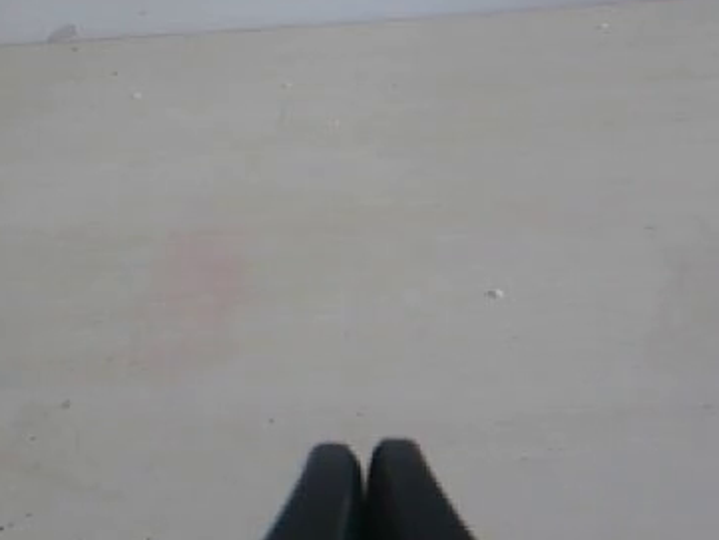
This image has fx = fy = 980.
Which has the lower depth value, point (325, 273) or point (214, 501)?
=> point (214, 501)
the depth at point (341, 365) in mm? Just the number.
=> 394
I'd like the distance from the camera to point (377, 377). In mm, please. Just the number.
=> 387
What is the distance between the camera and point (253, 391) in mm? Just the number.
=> 387
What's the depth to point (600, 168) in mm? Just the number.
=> 497
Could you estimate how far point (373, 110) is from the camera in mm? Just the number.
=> 570
